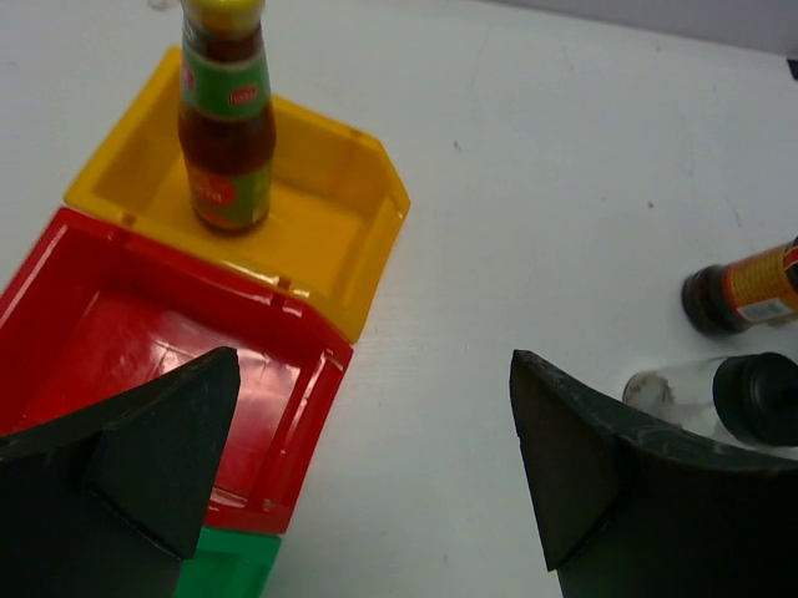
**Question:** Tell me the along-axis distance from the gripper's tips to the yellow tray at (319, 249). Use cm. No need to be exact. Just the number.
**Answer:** 18

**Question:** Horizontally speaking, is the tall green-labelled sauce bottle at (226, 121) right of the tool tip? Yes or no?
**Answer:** No

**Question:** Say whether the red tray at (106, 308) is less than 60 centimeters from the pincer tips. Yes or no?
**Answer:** Yes

